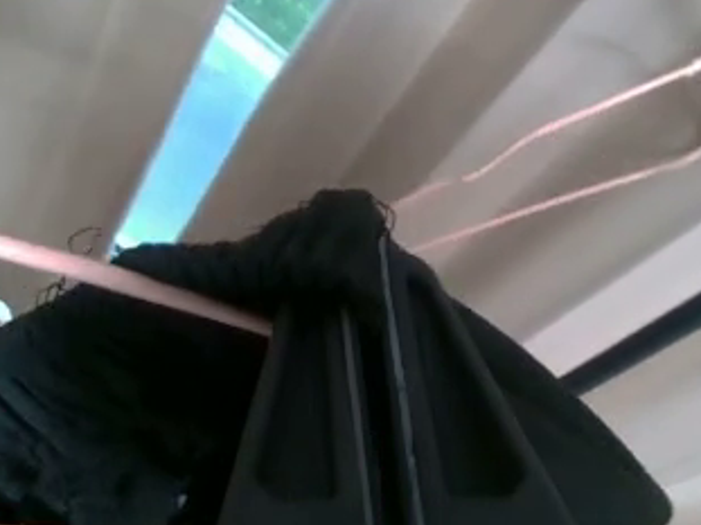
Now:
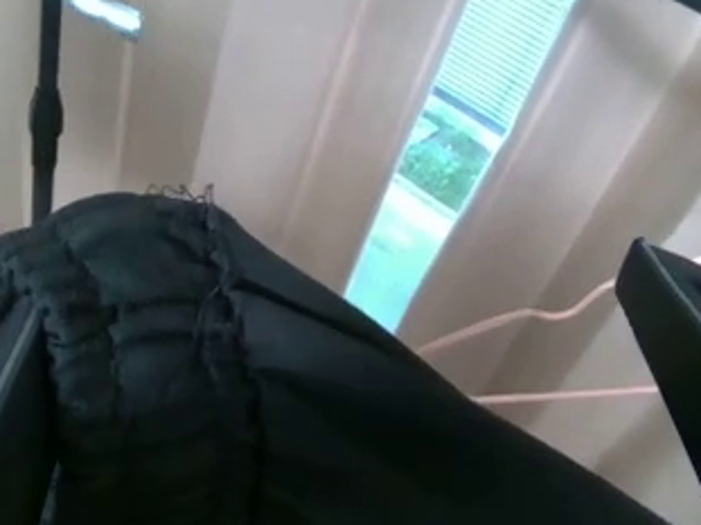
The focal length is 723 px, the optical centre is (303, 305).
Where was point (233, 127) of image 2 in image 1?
out of view
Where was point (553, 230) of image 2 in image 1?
[396, 62]
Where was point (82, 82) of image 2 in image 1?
out of view
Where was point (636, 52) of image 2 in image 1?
out of view
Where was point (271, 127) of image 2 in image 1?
out of view
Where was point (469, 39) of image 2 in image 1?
out of view
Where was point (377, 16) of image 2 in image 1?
out of view
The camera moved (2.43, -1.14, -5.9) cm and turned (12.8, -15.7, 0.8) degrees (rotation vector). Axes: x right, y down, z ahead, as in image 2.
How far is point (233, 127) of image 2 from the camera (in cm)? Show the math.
Match in image 1: out of view, so can't triangulate
Estimated depth ≈ 88.6 cm
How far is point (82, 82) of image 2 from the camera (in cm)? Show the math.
Match in image 1: out of view, so can't triangulate
Estimated depth ≈ 102.9 cm
